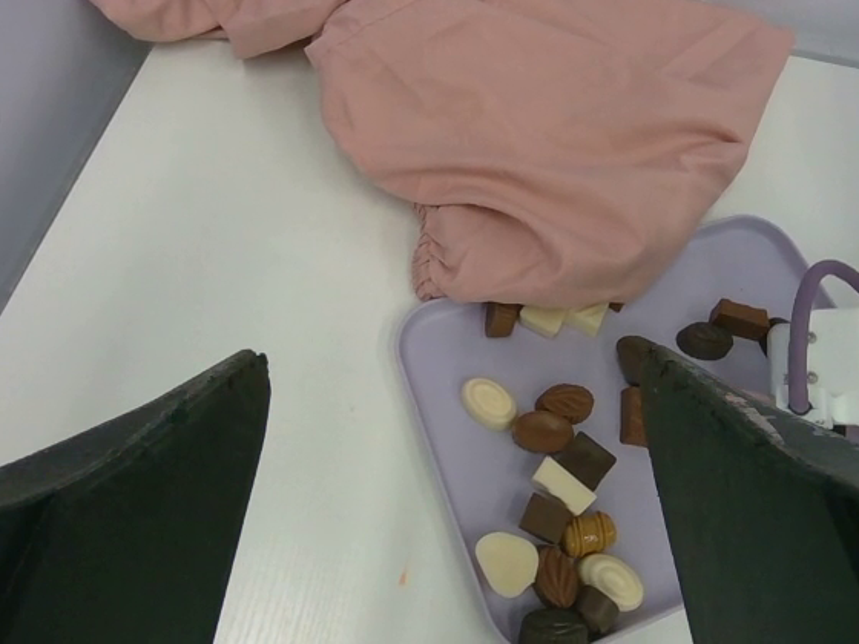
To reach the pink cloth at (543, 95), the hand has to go right.
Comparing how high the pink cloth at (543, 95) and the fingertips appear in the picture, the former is higher.
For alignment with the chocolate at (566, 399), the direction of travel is right.
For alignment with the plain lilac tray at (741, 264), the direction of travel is right.
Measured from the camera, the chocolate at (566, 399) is 41 cm away.
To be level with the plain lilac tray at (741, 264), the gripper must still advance 24 cm.
